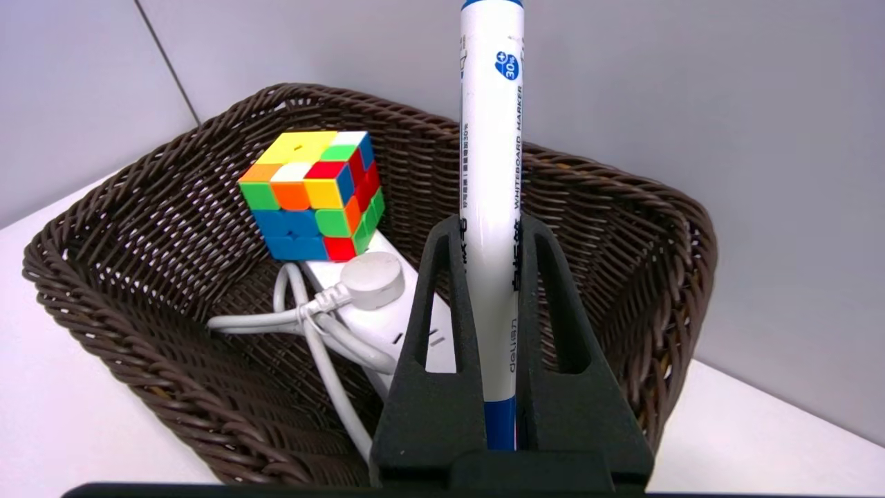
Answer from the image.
In standard image coordinates, where y grows downward, which of the puzzle cube @ (312, 184) or the power strip has the larger y value? The power strip.
If pixel rows were numbered from the bottom of the photo upward, which of the power strip or the puzzle cube @ (312, 184) would sit on a lower-numbered row? The power strip.
